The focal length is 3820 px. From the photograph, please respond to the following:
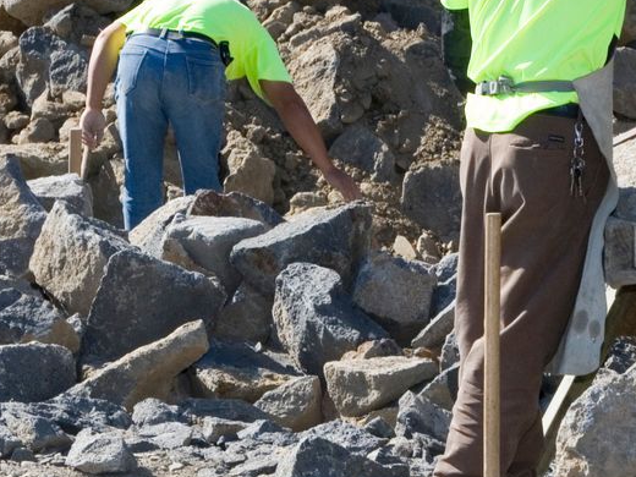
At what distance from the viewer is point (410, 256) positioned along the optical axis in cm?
1676

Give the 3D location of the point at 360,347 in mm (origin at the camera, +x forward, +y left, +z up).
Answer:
(12438, -137, -356)

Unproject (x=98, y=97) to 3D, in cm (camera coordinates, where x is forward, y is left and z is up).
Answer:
(1439, 83, 53)

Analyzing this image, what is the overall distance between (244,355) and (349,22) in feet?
19.2

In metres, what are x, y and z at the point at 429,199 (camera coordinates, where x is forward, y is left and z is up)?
(17.62, -0.52, 0.18)

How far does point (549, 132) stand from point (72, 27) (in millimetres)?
10435

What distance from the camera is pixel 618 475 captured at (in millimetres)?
7813

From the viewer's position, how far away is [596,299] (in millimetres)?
9118

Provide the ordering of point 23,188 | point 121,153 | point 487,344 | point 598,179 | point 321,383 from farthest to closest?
point 121,153 > point 23,188 > point 321,383 > point 598,179 > point 487,344

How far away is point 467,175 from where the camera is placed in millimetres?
9309

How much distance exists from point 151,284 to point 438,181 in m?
5.06

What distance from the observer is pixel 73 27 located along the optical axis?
63.3 feet

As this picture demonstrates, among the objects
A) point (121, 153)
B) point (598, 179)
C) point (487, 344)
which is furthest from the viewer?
point (121, 153)

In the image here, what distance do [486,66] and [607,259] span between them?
55cm

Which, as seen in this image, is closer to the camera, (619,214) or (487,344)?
(487,344)

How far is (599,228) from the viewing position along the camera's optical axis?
30.0 feet

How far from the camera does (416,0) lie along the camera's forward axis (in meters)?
19.3

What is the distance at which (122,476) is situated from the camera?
34.0 feet

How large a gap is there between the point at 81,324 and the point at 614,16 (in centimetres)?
403

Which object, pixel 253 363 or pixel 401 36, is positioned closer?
pixel 253 363

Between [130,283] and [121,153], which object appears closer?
[130,283]

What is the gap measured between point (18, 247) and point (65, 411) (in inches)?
115

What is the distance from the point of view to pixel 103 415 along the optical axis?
37.7 ft
